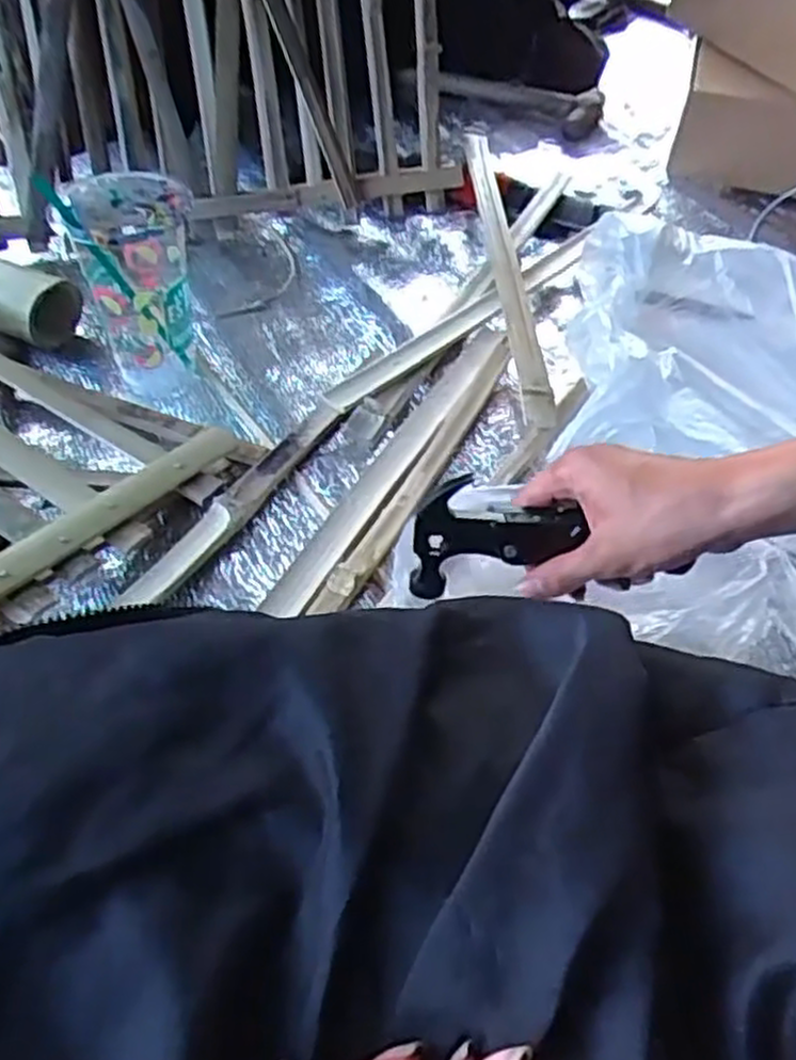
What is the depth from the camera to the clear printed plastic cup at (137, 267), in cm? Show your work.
Opposite edges: (122, 174), (123, 374)
Actual span across the view ≈ 14.9 cm
Apparent span = √((123 - 122)² + (374 - 174)²) = 200 px
Focal length ≈ 840 px
Distance = focal length × actual span / apparent span = 840 × 14.9 / 200 = 62.6 cm
